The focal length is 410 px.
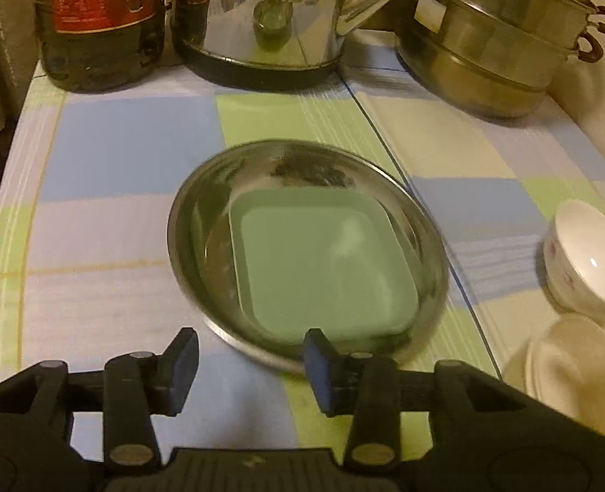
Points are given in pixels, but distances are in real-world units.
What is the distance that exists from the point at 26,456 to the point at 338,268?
287 millimetres

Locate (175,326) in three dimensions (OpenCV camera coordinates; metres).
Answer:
(-0.086, 0.055, 0.268)

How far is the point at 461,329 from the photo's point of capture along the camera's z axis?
0.321 metres

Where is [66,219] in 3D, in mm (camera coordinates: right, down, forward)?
(-192, -22, 296)

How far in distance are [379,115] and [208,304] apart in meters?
0.334

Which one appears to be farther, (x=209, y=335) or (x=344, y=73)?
(x=344, y=73)

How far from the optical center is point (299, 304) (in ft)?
0.980

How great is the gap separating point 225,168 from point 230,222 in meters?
0.044

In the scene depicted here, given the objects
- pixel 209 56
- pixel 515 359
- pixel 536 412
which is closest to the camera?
pixel 536 412

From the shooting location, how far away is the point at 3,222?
0.911ft

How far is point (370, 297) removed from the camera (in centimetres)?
31.7

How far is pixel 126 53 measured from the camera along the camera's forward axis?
38.0 centimetres

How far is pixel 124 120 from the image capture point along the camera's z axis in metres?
0.380

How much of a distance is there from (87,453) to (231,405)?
97 millimetres

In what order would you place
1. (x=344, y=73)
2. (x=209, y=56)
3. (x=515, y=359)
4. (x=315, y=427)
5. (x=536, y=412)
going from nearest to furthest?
(x=536, y=412), (x=315, y=427), (x=515, y=359), (x=209, y=56), (x=344, y=73)

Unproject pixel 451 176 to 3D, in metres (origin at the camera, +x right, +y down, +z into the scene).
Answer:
(0.168, -0.076, 0.434)

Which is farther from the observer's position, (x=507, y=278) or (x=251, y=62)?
(x=251, y=62)

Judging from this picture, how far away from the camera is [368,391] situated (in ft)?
0.286

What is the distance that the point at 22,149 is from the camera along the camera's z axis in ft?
1.079

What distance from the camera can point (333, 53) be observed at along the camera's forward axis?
466mm

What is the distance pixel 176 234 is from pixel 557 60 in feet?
1.786

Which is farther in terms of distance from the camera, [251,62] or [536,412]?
[251,62]

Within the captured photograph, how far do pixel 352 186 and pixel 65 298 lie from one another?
25.6 centimetres
